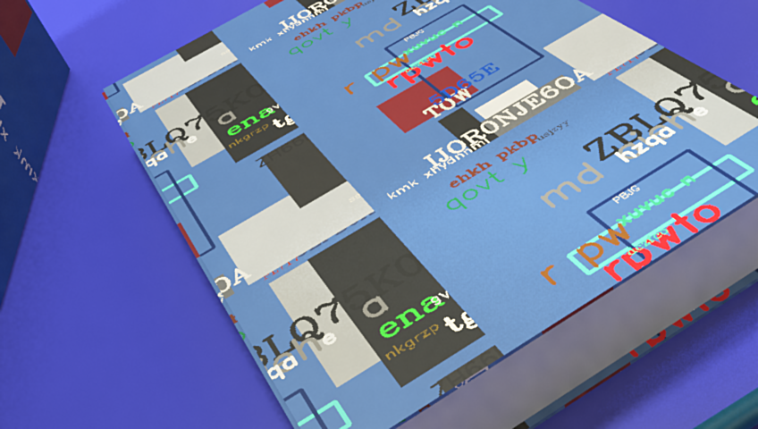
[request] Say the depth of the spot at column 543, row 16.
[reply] 25.7 centimeters
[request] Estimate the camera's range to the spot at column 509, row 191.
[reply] 21.2 centimeters
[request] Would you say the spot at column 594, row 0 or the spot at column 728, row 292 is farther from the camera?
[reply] The spot at column 594, row 0
